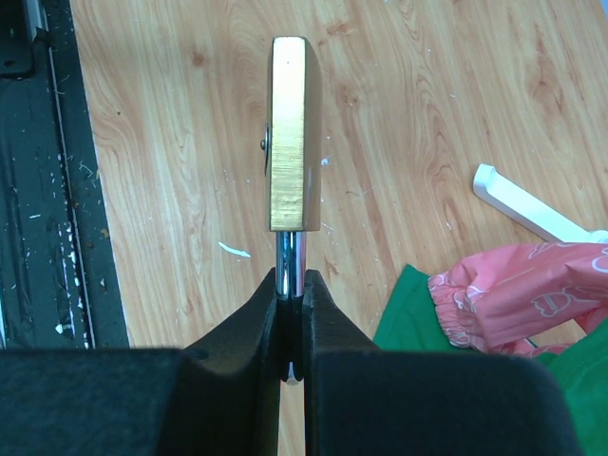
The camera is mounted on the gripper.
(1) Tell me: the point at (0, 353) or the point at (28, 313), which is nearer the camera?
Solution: the point at (0, 353)
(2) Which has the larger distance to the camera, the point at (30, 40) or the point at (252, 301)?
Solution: the point at (30, 40)
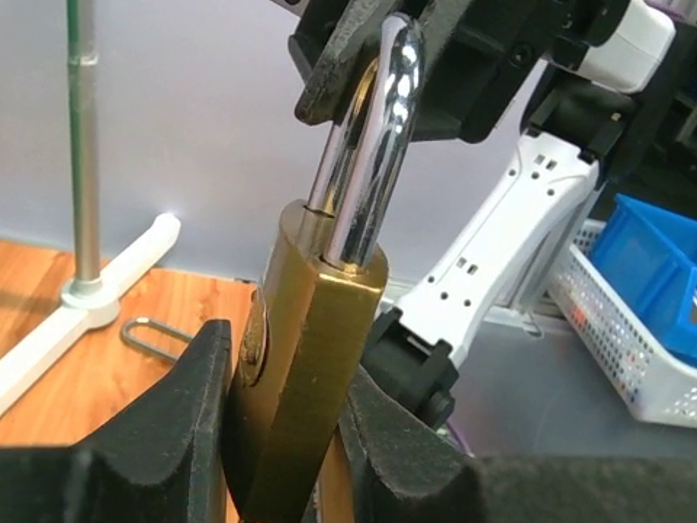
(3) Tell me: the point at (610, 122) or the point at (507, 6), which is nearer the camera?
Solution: the point at (507, 6)
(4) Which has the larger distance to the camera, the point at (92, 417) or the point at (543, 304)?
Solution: the point at (543, 304)
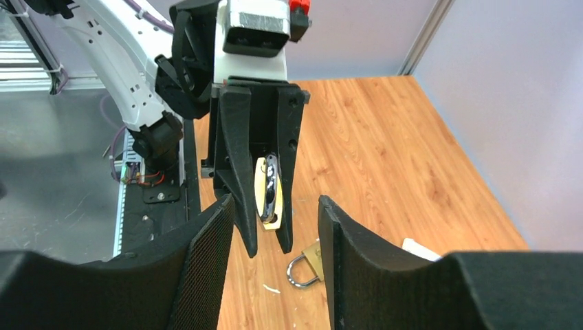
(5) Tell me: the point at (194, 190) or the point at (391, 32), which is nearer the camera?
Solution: the point at (194, 190)
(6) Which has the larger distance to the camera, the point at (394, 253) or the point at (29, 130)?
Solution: the point at (29, 130)
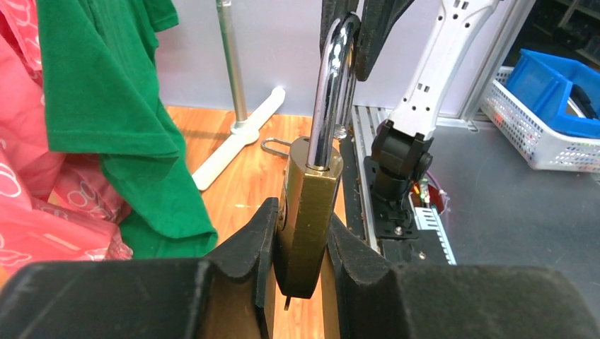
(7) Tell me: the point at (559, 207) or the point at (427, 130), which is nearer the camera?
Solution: the point at (427, 130)
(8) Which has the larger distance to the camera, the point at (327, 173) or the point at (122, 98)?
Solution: the point at (122, 98)
